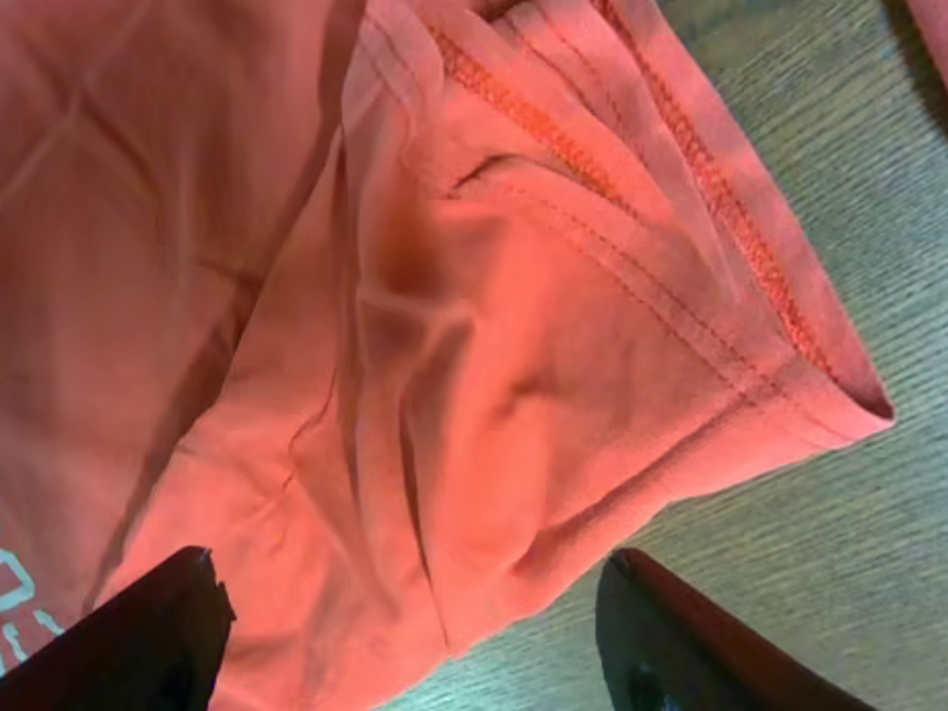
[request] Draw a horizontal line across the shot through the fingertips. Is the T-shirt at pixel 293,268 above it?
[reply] yes
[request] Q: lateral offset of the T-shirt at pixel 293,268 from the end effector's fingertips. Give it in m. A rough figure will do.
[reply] left 0.04
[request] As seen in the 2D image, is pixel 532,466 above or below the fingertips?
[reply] above
